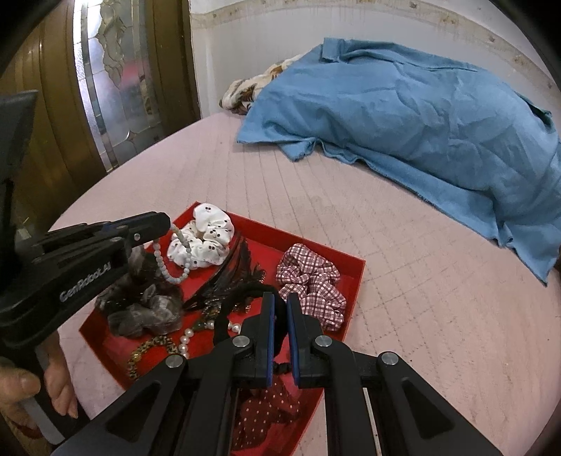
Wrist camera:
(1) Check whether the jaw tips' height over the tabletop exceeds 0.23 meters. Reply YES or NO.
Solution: NO
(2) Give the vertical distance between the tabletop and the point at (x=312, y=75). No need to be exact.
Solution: 0.17 meters
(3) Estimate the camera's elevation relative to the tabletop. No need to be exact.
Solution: 0.22 meters
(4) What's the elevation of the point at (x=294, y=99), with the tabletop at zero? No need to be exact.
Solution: 0.11 meters
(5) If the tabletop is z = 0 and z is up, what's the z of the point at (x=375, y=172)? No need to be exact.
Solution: 0.00 meters
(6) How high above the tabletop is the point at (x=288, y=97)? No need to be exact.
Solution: 0.11 meters
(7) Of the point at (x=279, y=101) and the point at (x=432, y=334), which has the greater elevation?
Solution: the point at (x=279, y=101)
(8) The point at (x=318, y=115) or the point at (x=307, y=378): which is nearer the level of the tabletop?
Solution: the point at (x=318, y=115)
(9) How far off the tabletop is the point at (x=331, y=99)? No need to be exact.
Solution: 0.13 meters
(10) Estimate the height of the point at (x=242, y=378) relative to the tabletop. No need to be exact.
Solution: 0.14 meters
